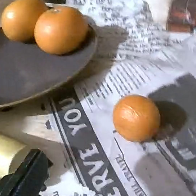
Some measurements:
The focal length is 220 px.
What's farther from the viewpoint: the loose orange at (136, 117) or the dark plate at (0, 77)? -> the dark plate
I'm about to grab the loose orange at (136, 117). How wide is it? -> 0.037m
